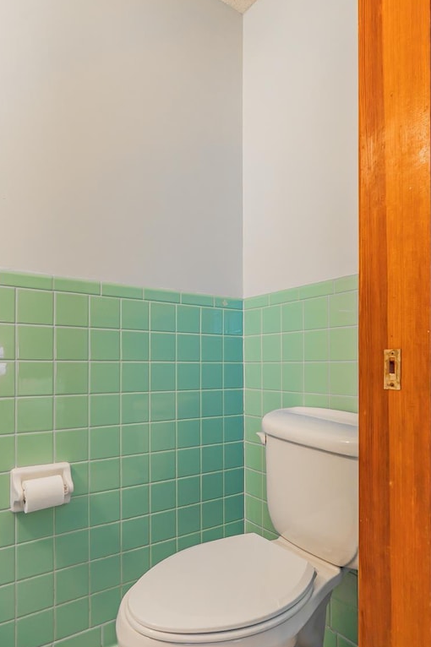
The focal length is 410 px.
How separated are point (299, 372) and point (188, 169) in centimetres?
87

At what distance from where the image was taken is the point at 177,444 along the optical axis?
4.79ft

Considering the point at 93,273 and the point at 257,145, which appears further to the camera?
the point at 257,145

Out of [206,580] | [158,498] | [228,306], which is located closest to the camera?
[206,580]

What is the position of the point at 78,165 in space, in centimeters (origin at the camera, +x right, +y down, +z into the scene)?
(-44, -50, 134)

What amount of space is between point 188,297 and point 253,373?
397 mm

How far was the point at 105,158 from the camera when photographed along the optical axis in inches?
55.1

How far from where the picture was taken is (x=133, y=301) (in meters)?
1.41

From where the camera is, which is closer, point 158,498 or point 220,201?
point 158,498

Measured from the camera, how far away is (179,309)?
4.96 ft

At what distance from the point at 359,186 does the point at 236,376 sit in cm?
111

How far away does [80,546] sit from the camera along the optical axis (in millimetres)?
1222

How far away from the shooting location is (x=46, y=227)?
127cm

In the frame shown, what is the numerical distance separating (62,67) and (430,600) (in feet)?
5.31

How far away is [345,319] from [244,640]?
0.88 m

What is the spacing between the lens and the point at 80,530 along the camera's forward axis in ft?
4.03

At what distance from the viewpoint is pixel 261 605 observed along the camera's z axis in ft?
2.68

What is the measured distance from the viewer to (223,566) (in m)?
0.98

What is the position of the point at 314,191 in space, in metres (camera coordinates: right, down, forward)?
(0.33, -0.44, 1.41)

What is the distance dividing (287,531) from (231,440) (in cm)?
50

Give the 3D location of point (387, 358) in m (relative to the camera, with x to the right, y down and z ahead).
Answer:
(0.24, 0.05, 0.56)

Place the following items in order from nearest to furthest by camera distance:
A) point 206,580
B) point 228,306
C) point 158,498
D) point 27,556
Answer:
point 206,580 < point 27,556 < point 158,498 < point 228,306

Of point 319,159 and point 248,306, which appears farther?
point 248,306
